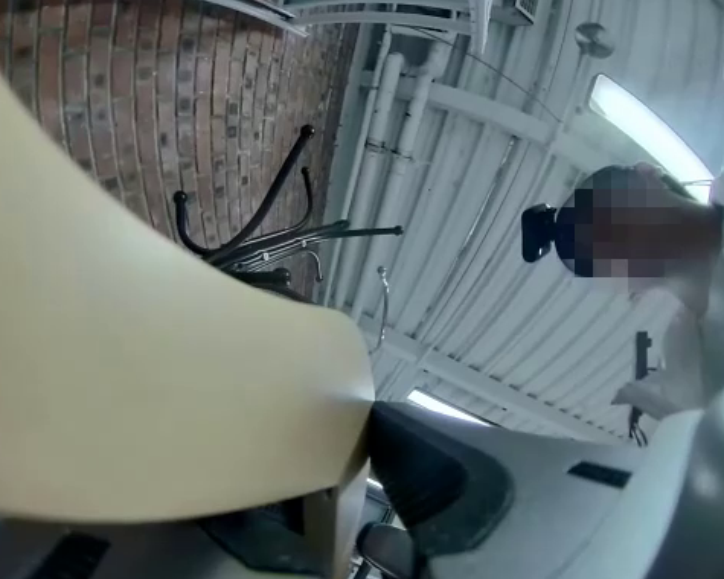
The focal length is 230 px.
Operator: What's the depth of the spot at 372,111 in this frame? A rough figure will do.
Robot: Close to 99 centimeters.
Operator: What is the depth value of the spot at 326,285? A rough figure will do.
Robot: Looks like 177 centimeters.
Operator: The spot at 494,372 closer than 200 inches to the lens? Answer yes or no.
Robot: Yes
